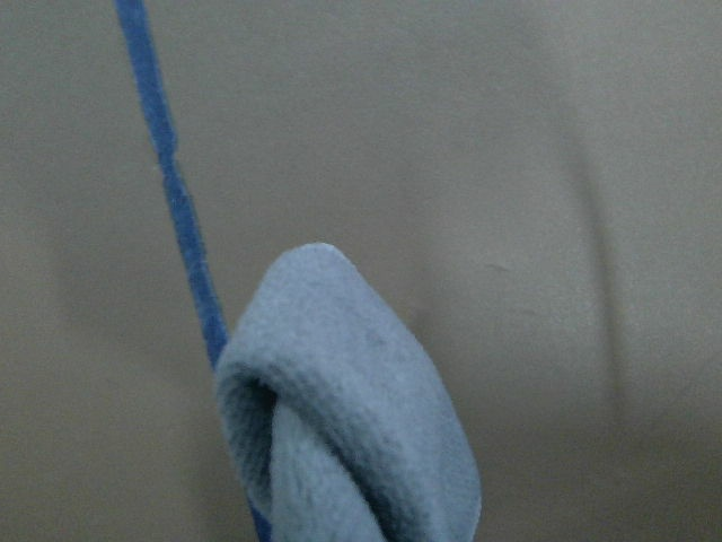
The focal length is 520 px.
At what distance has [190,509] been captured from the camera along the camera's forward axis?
215 millimetres

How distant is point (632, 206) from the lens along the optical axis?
17.9cm

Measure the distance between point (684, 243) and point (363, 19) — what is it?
0.133 meters

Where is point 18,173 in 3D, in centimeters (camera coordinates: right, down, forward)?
(-12.5, -3.5, 18.9)

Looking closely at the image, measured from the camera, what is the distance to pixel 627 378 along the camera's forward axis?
19.2cm

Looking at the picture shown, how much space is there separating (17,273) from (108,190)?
5.0cm

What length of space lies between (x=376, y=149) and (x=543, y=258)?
7.0 cm

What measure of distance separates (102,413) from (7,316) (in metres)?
0.052

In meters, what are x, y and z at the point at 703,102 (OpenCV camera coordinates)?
(0.112, -0.055, 0.170)

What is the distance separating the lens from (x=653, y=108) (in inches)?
6.76

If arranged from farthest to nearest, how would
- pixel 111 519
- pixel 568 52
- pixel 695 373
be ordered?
1. pixel 111 519
2. pixel 695 373
3. pixel 568 52

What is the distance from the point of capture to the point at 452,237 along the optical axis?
185 mm

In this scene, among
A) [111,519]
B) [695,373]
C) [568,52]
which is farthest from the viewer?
[111,519]

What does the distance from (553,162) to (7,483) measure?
0.252 m

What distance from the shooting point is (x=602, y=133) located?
0.174 metres

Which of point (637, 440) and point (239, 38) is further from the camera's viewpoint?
point (637, 440)

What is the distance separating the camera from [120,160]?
0.186 m

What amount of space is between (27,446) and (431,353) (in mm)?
170

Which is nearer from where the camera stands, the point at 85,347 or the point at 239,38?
the point at 239,38

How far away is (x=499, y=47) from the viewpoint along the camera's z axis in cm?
17.1

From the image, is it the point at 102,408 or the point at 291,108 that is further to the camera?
the point at 102,408

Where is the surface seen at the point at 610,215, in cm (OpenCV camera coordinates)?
(8.6, -1.9, 18.0)

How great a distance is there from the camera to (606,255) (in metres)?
0.183
